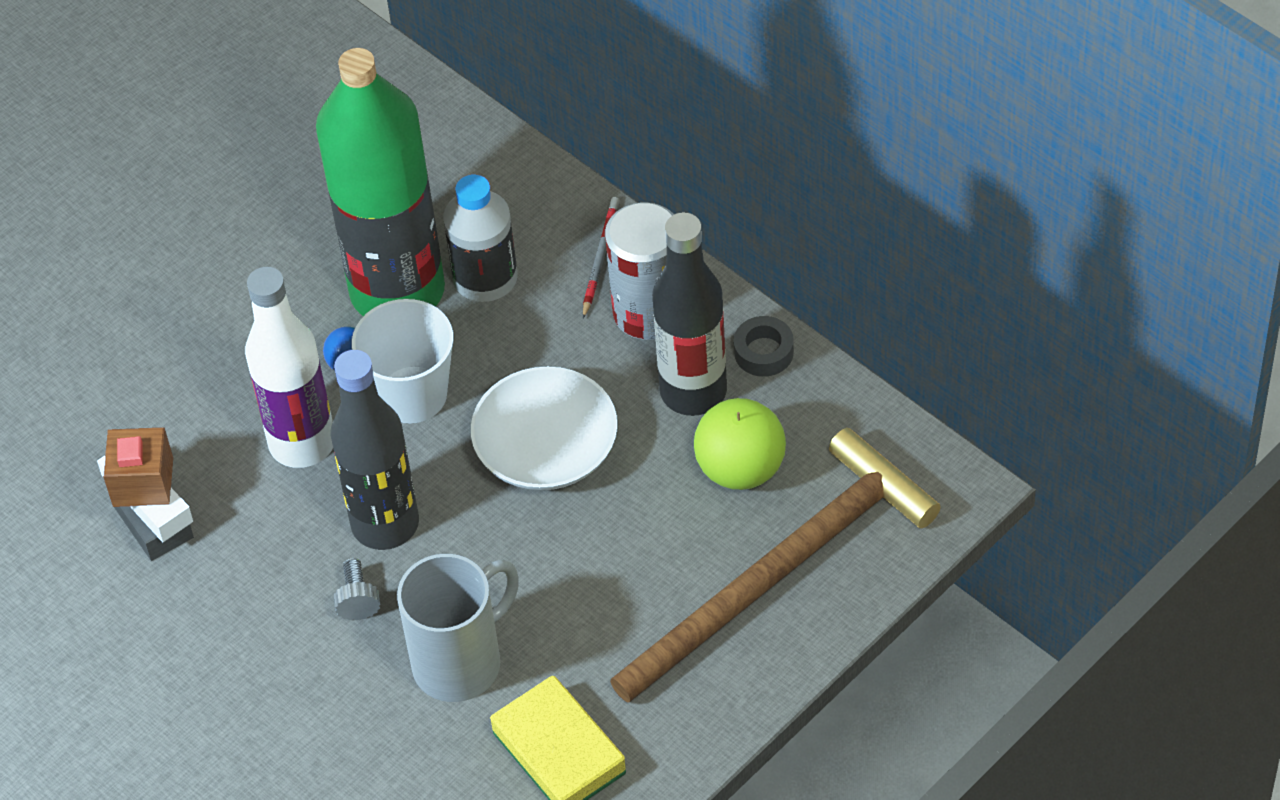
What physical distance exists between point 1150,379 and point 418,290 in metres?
0.762

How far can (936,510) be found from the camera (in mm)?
2901

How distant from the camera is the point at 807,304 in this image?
3753 millimetres

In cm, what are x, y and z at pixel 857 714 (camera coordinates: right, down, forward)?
(24.6, 35.6, 383.9)

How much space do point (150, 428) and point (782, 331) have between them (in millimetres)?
565

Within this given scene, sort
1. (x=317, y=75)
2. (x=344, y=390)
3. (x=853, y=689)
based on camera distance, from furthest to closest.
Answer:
1. (x=853, y=689)
2. (x=317, y=75)
3. (x=344, y=390)

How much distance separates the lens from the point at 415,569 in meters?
2.778

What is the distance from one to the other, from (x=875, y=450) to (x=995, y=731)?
1.973ft

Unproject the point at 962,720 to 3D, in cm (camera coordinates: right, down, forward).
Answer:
(36.4, 36.2, 382.8)

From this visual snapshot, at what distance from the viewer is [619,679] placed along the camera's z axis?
280.5cm

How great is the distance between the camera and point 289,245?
312.1 centimetres

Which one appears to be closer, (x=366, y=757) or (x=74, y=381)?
(x=366, y=757)

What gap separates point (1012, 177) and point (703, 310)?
523 millimetres

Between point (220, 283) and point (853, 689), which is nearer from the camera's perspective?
point (220, 283)

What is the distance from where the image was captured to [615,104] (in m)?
3.782

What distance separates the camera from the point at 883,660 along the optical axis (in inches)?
152.70

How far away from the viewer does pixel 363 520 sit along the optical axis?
9.477 feet
